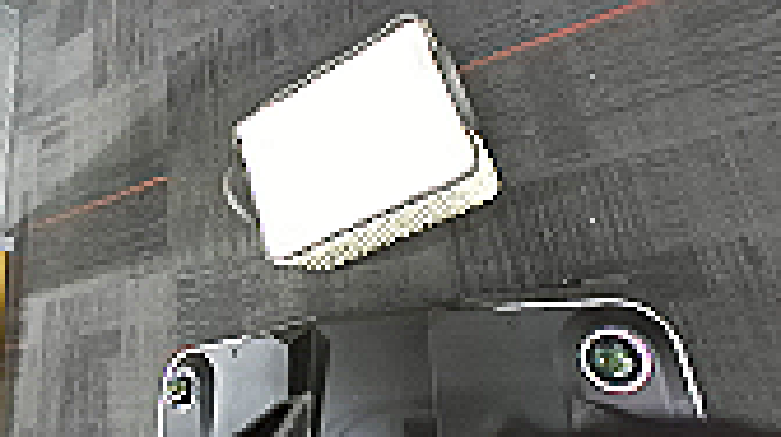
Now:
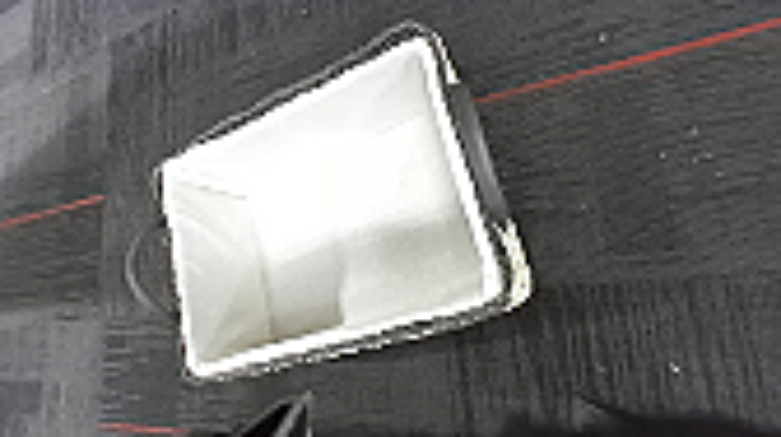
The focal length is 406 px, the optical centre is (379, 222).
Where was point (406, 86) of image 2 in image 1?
[407, 58]
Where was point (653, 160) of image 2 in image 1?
[570, 96]
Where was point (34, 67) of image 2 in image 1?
[96, 84]
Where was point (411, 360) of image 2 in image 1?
[422, 252]
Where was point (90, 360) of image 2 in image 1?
[164, 303]
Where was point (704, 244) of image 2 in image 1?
[603, 142]
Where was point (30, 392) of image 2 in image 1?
[110, 339]
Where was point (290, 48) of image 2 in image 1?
[316, 49]
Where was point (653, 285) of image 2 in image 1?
[575, 174]
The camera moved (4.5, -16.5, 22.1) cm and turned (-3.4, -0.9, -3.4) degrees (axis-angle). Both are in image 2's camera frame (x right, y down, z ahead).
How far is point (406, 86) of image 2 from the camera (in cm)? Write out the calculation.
Match in image 1: (407, 58)
Lens distortion: small
With the camera's turn undone = (407, 58) rotated by (3.4, 0.9, 3.4) degrees = (425, 31)
Disparity in y = 31 - 86 = -55 px
Pixels from centre = 31 - 222 = -191 px
Depth = (focal length * move down - pixels from centre * move ahead) / disparity = (406 * (-16.5) - (-191) * 22.1) / (-55) = (-6699 - (-4221.1)) / (-55) = -2477.9 / (-55) = 45.1 cm
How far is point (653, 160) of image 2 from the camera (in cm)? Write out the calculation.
Match in image 1: (570, 96)
Lens distortion: small
With the camera's turn undone = (570, 96) rotated by (3.4, 0.9, 3.4) degrees = (590, 80)
Disparity in y = 80 - 160 = -80 px
Pixels from centre = 80 - 222 = -142 px
Depth = (focal length * move down - pixels from centre * move ahead) / disparity = (406 * (-16.5) - (-142) * 22.1) / (-80) = (-6699 - (-3138.2)) / (-80) = -3560.8 / (-80) = 44.5 cm
